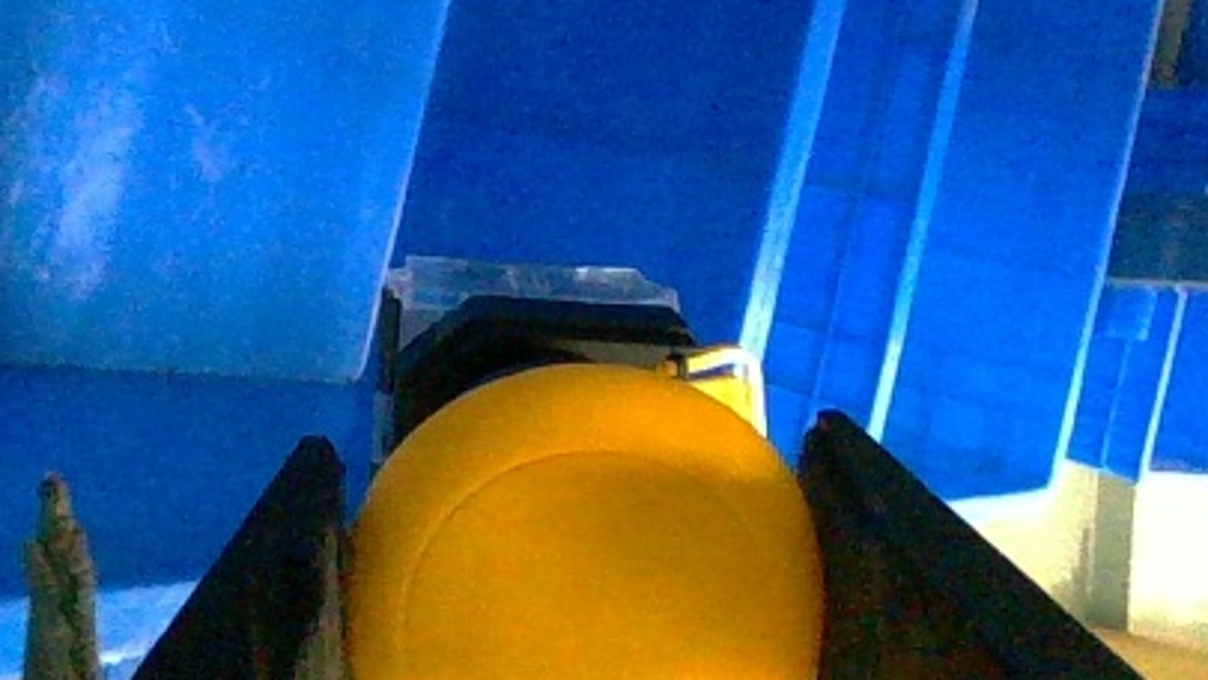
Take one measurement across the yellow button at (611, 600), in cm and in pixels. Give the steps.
Physical size ~ 3.4 cm
Edges: (350, 600), (821, 600)
Size in pixels = 821 - 350 = 471 px
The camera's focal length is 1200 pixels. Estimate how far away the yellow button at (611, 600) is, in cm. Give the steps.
Distance from the camera = focal length * physical size / size in pixels = 1200 * 3.4 / 471 = 8.7 cm
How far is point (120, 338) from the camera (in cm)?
41.4
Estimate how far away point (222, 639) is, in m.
0.076
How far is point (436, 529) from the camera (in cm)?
8.5
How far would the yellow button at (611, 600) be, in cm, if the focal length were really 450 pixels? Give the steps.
Distance from the camera = focal length * physical size / size in pixels = 450 * 3.4 / 471 = 3.2 cm
